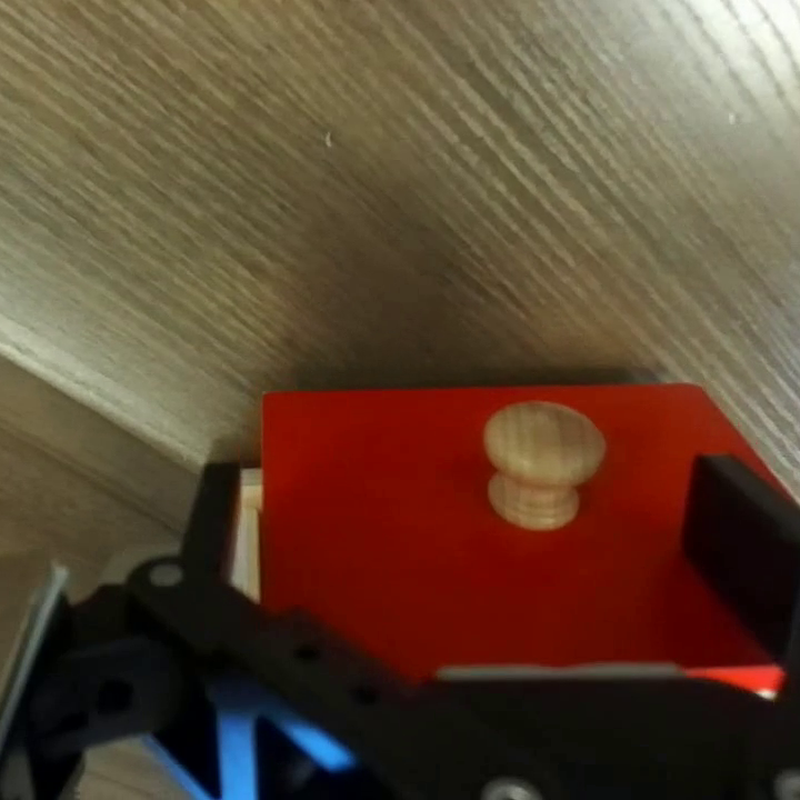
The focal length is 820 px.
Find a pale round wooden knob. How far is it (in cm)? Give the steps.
Location: (542, 456)
Opposite edges: (544, 401), (544, 530)
Size in pixels = 530 - 401 = 129 px
Actual size ≈ 2.8 cm
Distance from the camera = focal length · actual size / size in pixels = 820 · 2.8 / 129 = 17.8 cm
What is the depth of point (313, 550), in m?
0.164
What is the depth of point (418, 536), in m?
0.167
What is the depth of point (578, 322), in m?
0.214
